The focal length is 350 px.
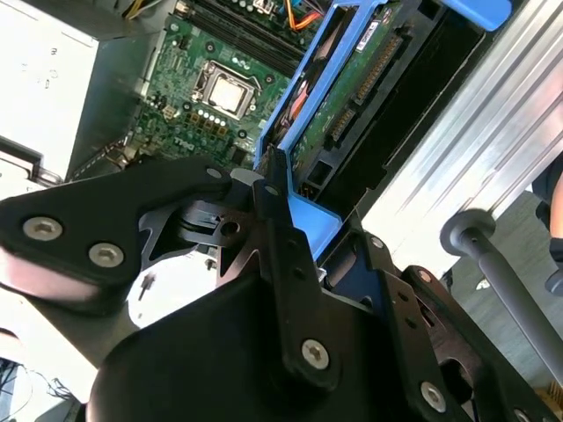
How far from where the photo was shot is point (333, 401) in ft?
0.210

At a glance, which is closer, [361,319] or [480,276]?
[361,319]

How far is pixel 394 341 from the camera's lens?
0.078 m

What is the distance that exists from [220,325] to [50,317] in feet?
0.100

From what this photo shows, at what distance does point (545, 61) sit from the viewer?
1.354 ft

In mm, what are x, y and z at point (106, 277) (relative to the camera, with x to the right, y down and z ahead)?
(-32, 13, 63)

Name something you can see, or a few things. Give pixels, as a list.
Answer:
- blue bracket [310, 224]

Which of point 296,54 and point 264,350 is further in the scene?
point 296,54

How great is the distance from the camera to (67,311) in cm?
6.5

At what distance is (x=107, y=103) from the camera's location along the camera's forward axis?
0.338 metres

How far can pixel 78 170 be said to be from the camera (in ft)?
1.110

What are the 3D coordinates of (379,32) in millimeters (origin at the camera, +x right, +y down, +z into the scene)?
(33, -59, 116)

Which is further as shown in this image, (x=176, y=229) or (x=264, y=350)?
(x=176, y=229)

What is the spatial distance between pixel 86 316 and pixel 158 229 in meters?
0.032

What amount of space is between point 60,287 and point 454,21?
12.6 cm

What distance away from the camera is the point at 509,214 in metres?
1.445

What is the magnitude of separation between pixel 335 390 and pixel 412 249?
20.42 inches

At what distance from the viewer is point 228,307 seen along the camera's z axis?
0.237 feet
